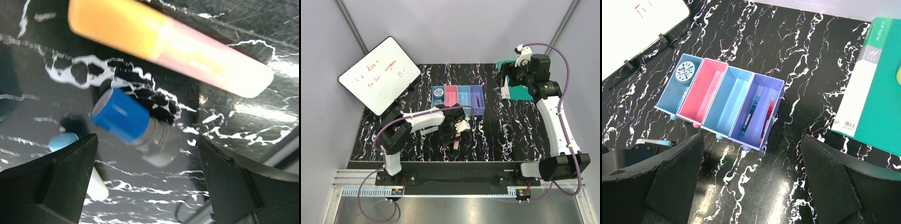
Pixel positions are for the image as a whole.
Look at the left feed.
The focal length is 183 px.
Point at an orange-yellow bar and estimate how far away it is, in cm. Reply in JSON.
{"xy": [164, 42], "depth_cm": 8.9}
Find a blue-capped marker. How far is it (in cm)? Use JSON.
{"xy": [123, 115], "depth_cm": 12.1}
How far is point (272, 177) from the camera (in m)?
0.063
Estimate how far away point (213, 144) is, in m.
0.118
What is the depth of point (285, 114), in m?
0.147
